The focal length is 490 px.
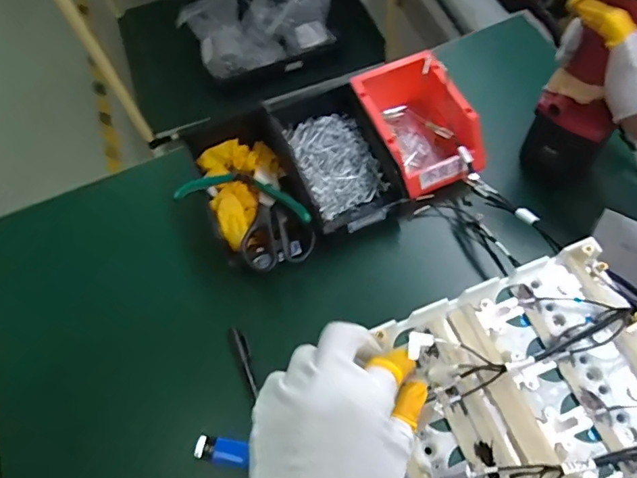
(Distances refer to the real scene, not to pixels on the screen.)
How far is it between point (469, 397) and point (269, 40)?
4.857ft

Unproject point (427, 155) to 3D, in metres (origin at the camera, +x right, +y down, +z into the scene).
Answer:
(0.139, -0.105, 0.613)

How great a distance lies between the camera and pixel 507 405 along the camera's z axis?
1.068 ft

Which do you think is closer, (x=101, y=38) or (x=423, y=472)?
(x=423, y=472)

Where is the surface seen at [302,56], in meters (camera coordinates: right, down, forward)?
(-0.055, -0.623, 1.672)

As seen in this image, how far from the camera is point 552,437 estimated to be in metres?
0.315

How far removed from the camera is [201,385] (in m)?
0.646

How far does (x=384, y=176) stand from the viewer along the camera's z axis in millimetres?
569

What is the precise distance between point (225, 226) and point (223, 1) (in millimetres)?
1223

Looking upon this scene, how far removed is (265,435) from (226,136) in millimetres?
409

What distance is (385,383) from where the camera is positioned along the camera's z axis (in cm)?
27.5

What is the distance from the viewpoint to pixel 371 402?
10.20 inches

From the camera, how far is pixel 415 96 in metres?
0.614

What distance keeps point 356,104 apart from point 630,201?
34.5cm

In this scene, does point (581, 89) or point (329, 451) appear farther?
point (581, 89)

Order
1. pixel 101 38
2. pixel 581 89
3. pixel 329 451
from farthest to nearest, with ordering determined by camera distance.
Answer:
pixel 101 38, pixel 581 89, pixel 329 451

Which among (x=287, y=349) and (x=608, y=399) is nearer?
(x=608, y=399)

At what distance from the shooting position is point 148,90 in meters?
1.555

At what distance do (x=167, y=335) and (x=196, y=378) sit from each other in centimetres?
6.9

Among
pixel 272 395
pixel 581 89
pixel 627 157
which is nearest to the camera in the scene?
pixel 272 395

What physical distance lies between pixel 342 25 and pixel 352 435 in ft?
5.396

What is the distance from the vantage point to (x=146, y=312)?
25.70 inches

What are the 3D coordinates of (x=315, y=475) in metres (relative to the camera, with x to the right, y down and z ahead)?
(-0.002, 0.117, 0.242)
